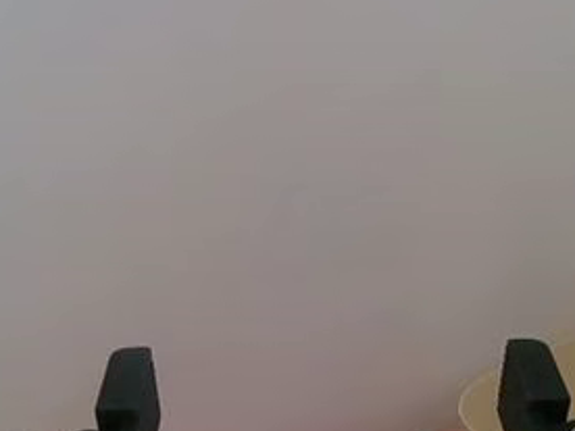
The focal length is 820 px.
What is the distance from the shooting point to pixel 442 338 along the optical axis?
0.465m

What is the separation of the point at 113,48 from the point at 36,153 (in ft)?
0.171

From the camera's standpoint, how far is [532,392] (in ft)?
0.524

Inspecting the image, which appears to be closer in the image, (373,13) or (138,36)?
(138,36)

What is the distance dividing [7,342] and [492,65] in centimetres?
27.8

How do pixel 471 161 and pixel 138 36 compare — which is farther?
pixel 471 161

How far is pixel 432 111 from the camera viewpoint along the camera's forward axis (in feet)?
1.394

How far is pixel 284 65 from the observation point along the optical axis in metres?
0.377

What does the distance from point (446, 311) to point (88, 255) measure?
0.690ft

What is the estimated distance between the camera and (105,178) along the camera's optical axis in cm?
34.7

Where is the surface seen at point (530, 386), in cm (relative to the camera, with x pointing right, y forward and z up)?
(4.9, 16.1, -3.4)

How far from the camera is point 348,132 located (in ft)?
1.320

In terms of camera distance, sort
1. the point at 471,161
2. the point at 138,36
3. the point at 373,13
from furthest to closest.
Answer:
the point at 471,161, the point at 373,13, the point at 138,36

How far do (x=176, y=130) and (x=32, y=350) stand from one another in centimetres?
11.2

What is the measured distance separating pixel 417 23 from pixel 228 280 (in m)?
0.156

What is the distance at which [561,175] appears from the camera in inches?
18.94

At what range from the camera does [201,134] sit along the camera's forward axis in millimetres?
364

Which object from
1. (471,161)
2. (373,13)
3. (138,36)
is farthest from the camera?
(471,161)

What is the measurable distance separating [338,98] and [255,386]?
0.483 feet

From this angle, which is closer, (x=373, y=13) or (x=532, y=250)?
(x=373, y=13)

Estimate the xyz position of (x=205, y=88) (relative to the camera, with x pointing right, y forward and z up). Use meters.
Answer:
(-0.035, 0.360, 0.055)

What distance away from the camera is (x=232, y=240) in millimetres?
384

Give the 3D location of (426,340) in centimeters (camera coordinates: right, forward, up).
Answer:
(7.8, 45.9, -7.1)
